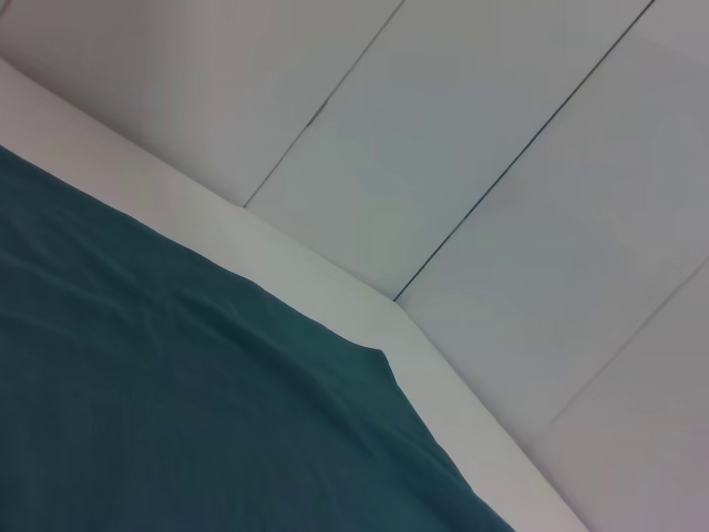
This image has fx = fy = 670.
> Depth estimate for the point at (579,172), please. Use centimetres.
about 109.8 cm
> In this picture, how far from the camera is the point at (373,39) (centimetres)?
about 96.2 cm
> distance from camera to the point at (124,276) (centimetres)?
about 51.1 cm
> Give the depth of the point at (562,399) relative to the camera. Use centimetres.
about 96.8 cm
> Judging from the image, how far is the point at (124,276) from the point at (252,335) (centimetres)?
about 12.0 cm
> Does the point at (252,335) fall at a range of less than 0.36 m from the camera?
no
